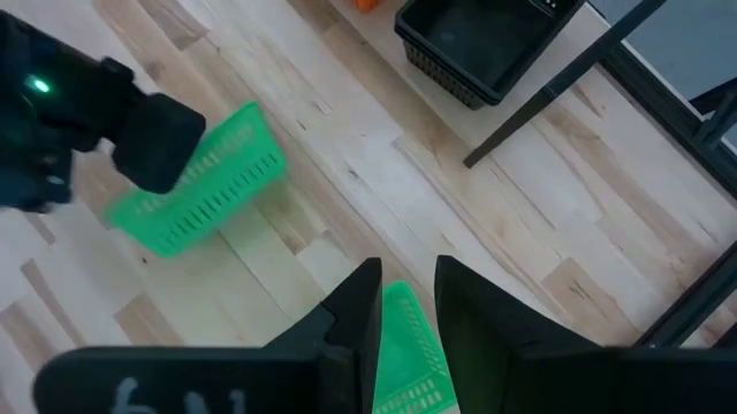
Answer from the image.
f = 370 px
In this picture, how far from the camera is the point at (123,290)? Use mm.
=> Approximately 378 mm.
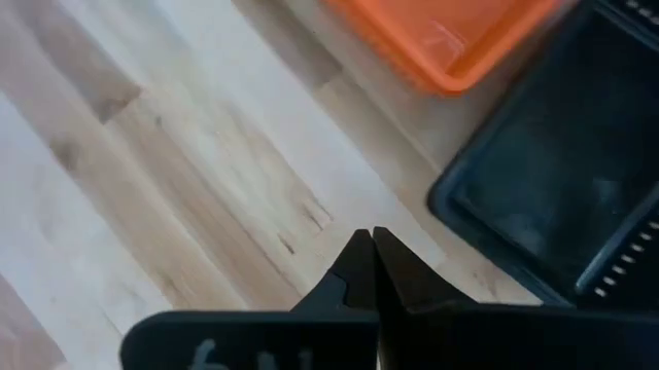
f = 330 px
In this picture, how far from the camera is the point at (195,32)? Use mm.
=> Approximately 240 mm.
